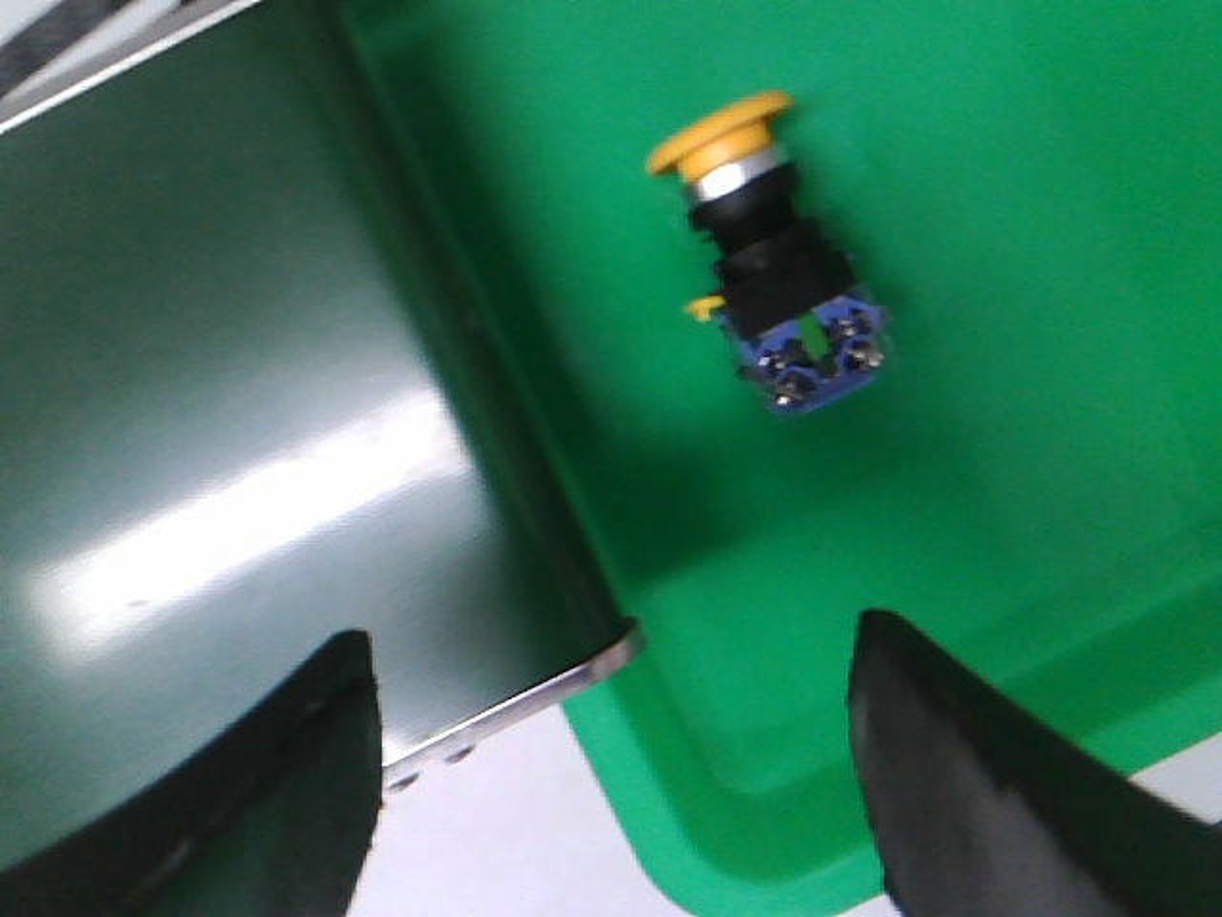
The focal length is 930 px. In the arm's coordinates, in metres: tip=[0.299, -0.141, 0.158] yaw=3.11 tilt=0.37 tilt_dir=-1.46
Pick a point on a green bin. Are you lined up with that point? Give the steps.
Green bin: at (1070, 478)
Going straight down, the gripper lands at: (647, 553)
Gap right in the picture ≈ 0.116 m
Gap up in the picture ≈ 0.019 m
Picture right, in the arm's axes = (cos(yaw), sin(yaw)) = (cos(3.11), sin(3.11)) = (-1.000, 0.032)
Picture up, in the arm's axes = (-sin(yaw), cos(yaw)) = (-0.032, -1.000)
Move = gap right × picture right + gap up × picture up = 0.116 × (-1.000, 0.032) + 0.019 × (-0.032, -1.000) = (-0.117, -0.015) m
Goal = tip + move = (0.299, -0.141) + (-0.117, -0.015) = (0.182, -0.156) m
Length of the move = √((-0.117)² + (-0.015)²) = 0.118 m
Lined up (within 0.02 m)? 0.118 ≥ 0.02, so no
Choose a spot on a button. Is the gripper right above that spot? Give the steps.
Button: at (776, 256)
Going straight down, the gripper lands at: (647, 553)
Gap right in the picture ≈ 0.035 m
Gap up in the picture ≈ 0.076 m
Picture right, in the arm's axes = (cos(yaw), sin(yaw)) = (cos(3.11), sin(3.11)) = (-1.000, 0.032)
Picture up, in the arm's axes = (-sin(yaw), cos(yaw)) = (-0.032, -1.000)
Move = gap right × picture right + gap up × picture up = 0.035 × (-1.000, 0.032) + 0.076 × (-0.032, -1.000) = (-0.037, -0.075) m
Goal = tip + move = (0.299, -0.141) + (-0.037, -0.075) = (0.262, -0.216) m
Length of the move = √((-0.037)² + (-0.075)²) = 0.084 m
Lined up (within 0.02 m)? 0.084 ≥ 0.02, so no
